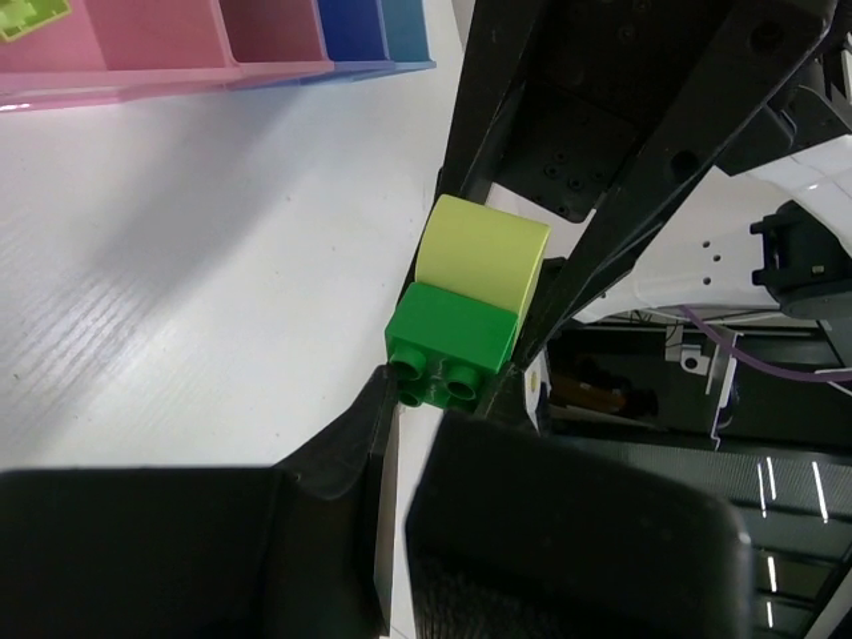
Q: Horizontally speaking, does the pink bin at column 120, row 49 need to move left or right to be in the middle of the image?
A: Right.
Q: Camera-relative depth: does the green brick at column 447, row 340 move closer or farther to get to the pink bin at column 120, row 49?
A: Farther.
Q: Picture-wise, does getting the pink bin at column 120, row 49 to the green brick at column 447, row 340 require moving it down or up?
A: Down.
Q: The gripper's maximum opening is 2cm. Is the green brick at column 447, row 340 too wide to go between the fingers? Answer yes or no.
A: Yes.
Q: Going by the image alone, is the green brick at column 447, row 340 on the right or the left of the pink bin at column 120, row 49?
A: Right.
